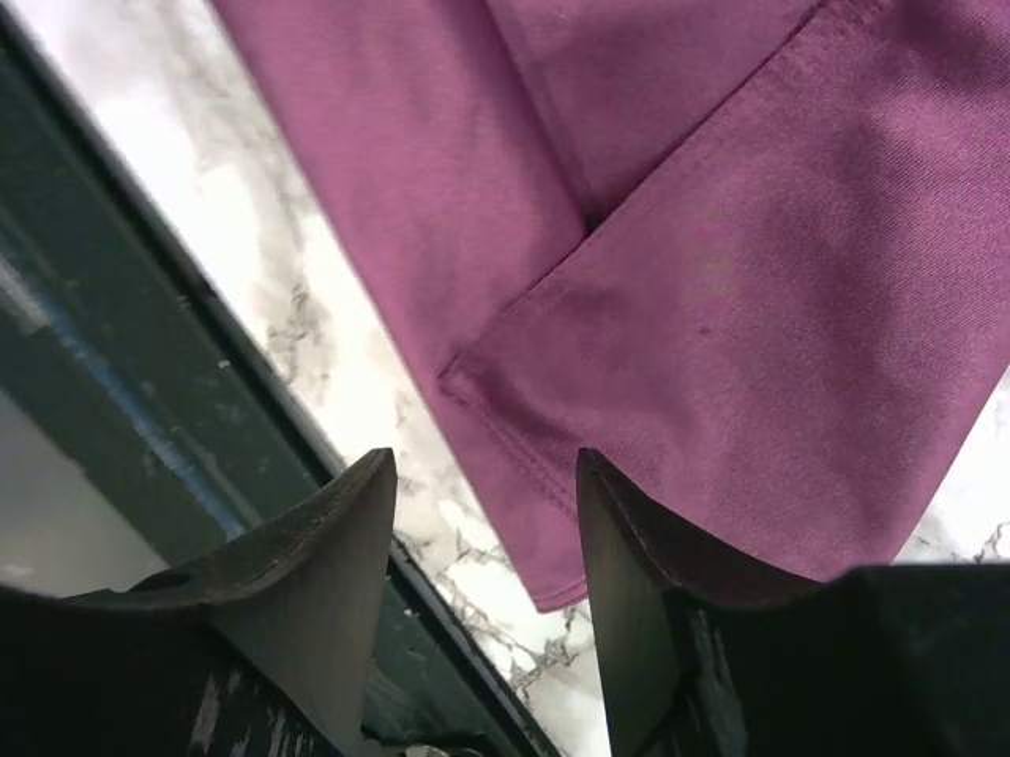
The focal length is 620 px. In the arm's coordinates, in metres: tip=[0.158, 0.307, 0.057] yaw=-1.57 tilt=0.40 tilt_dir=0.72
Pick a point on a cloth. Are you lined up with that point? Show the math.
Cloth: pixel (685, 237)
Where the gripper would land: (518, 392)
Error right in the image ≈ 0.040 m
Error up in the image ≈ 0.044 m
Image right, in the arm's axes = (cos(yaw), sin(yaw)) = (cos(-1.57), sin(-1.57)) = (0.001, -1.000)
Image up, in the arm's axes = (-sin(yaw), cos(yaw)) = (1.000, 0.001)
Move = error right * image right + error up * image up = 0.040 * (0.001, -1.000) + 0.044 * (1.000, 0.001) = (0.044, -0.040) m
Target = tip + move = (0.158, 0.307) + (0.044, -0.040) = (0.202, 0.267) m
Length of the move = sqrt(0.044^2 + (-0.040)^2) = 0.059 m
Lined up (within 0.02 m)? 0.059 >= 0.02, so no
